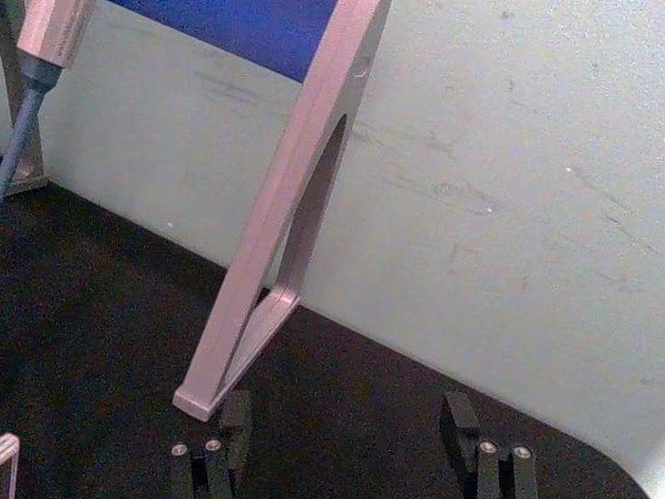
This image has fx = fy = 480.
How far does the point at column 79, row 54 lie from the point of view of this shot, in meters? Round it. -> 0.44
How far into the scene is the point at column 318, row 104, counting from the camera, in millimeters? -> 255
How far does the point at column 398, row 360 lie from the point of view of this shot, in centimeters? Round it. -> 42
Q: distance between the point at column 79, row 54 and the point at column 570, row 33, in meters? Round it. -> 0.41
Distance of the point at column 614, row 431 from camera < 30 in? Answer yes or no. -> Yes
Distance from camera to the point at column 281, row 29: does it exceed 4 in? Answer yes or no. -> Yes
